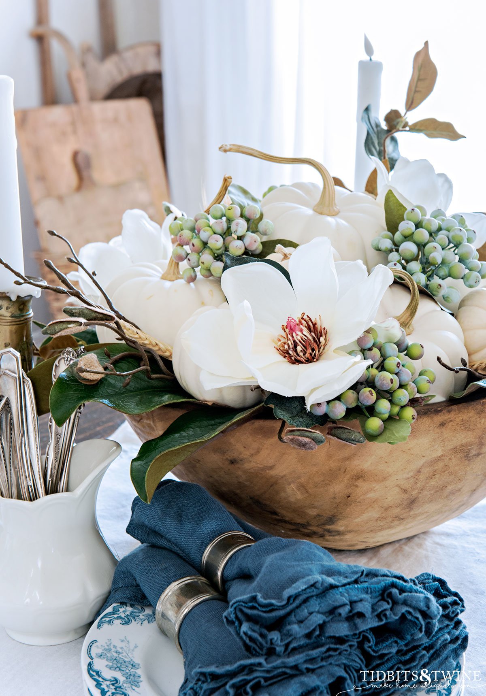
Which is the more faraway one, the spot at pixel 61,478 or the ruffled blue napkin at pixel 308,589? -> spot at pixel 61,478
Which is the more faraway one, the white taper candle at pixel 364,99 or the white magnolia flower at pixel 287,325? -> white taper candle
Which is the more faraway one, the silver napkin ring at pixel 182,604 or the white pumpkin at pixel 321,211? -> white pumpkin
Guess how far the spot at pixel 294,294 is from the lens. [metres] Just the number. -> 0.649
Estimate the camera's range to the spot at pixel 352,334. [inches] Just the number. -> 24.0
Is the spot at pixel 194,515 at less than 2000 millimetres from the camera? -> yes
